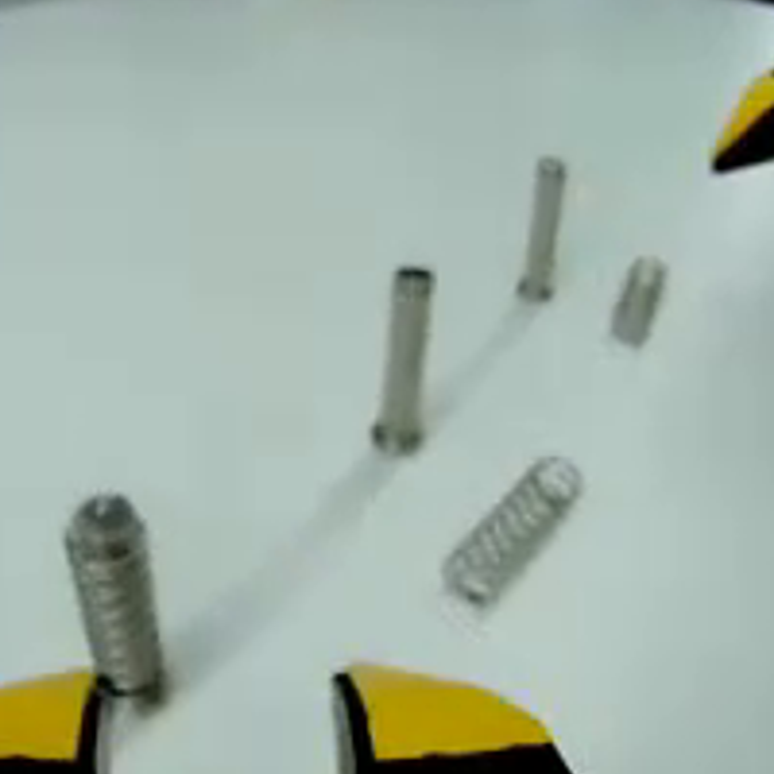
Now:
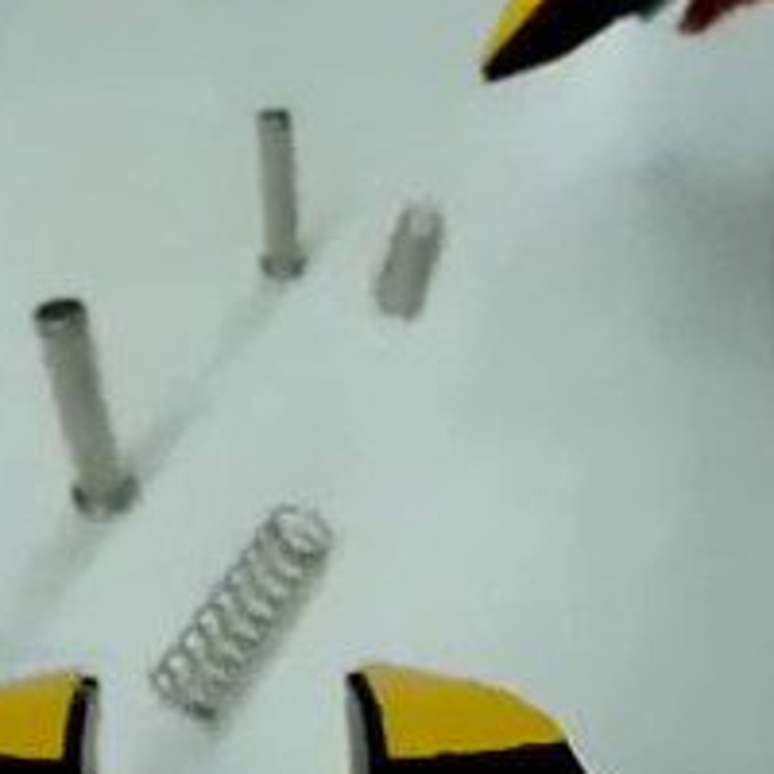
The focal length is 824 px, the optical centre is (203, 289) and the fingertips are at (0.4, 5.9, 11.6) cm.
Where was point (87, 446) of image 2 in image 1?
[400, 393]
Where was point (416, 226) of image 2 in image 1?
[643, 276]
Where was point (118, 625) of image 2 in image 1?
[397, 540]
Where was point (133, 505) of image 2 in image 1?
[418, 449]
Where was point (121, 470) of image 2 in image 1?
[417, 418]
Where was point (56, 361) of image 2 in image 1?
[400, 317]
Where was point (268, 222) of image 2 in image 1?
[531, 253]
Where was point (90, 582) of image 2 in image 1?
[378, 504]
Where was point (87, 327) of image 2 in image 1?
[429, 294]
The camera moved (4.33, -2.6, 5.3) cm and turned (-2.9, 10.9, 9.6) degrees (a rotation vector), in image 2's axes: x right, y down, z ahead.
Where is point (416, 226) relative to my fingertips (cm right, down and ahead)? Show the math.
Match in image 1: (643, 276)
Lens distortion: too large to triangulate
Depth ≈ 28.4 cm
Right of the camera ≈ 7.5 cm
Down from the camera ≈ -2.2 cm
From the fingertips = (right, down, depth) − fingertips = (7.5, -2.2, 28.4) − (0.4, 5.9, 11.6) = (7.1, -8.1, 16.8) cm
Between the fingers? no
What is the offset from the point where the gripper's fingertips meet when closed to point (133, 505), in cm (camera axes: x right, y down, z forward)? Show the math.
Match in image 1: (418, 449)
Lens distortion: too large to triangulate
Depth ≈ 20.1 cm
Right of the camera = (x − centre x) × depth / focal length = (133 − 203) × 20.1 / 824 = -1.7 cm
Down from the camera = (y − centre y) × depth / focal length = (505 − 289) × 20.1 / 824 = 5.3 cm
From the fingertips = (right, down, depth) − fingertips = (-1.7, 5.3, 20.1) − (0.4, 5.9, 11.6) = (-2.1, -0.6, 8.5) cm
Between the fingers? no
